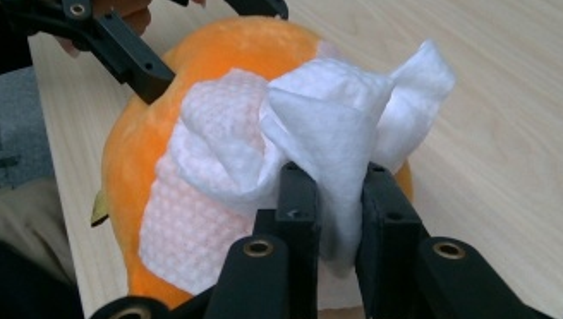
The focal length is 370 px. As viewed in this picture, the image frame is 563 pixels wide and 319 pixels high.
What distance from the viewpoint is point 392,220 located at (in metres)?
0.071

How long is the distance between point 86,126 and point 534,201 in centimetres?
28.7

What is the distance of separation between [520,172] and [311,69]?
160 millimetres

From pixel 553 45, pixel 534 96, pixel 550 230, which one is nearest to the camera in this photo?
pixel 550 230

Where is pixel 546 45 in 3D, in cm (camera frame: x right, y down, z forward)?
(18.1, -7.8, 24.7)

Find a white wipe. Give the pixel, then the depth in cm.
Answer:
(318,127), 8.7 cm

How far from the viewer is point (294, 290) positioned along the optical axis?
7.4 centimetres

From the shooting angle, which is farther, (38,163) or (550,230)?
(38,163)

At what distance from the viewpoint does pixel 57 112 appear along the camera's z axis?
11.26 inches

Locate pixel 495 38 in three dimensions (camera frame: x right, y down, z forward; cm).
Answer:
(15.2, -8.6, 25.8)

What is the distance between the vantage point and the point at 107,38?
15.2cm

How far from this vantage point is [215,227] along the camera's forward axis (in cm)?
9.6

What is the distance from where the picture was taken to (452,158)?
0.208m

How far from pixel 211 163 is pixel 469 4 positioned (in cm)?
27.8

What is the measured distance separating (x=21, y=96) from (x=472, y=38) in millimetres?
1595

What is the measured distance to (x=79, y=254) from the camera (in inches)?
8.28

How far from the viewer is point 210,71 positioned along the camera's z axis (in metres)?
0.127

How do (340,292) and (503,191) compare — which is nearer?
(340,292)
